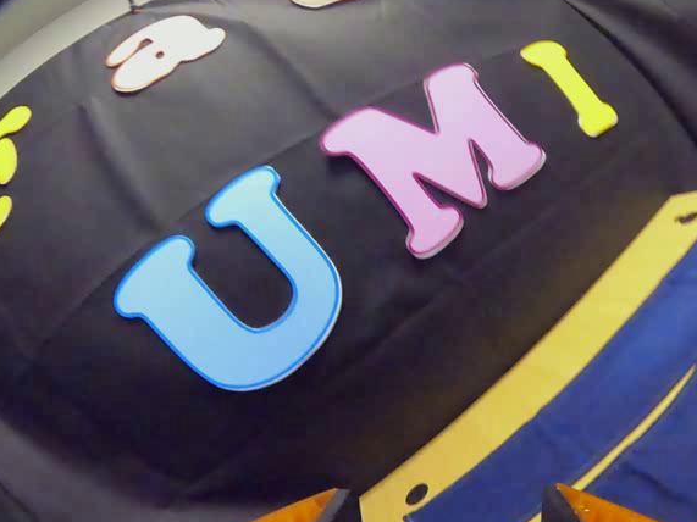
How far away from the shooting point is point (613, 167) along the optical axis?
72.0cm

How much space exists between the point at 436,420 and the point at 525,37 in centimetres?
99.2

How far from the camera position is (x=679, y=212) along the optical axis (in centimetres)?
68.8

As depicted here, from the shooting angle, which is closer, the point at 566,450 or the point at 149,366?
the point at 566,450

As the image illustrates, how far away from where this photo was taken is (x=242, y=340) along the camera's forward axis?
22.81 inches

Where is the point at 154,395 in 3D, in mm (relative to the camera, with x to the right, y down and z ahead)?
(-334, 229, 555)

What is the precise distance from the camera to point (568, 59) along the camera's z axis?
0.747 meters

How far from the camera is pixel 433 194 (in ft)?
2.147

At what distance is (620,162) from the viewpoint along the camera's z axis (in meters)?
0.724

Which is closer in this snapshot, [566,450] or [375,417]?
[566,450]

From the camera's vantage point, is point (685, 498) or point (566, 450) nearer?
point (685, 498)

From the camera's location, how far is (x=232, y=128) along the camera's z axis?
1.958 ft

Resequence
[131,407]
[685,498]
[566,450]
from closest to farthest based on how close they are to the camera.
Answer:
[685,498], [566,450], [131,407]

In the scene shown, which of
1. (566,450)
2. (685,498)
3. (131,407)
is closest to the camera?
(685,498)

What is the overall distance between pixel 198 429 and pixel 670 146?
4.319ft

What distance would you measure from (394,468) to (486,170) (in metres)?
0.665

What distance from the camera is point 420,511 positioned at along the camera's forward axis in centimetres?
47.9

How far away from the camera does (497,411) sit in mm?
594

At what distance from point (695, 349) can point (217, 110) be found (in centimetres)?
84.5

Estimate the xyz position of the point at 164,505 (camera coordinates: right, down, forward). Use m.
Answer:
(-0.368, 0.457, 0.514)

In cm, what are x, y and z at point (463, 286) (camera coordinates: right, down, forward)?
(19.8, 4.8, 65.6)

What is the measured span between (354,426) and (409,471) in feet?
0.495

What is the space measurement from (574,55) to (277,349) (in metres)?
1.018
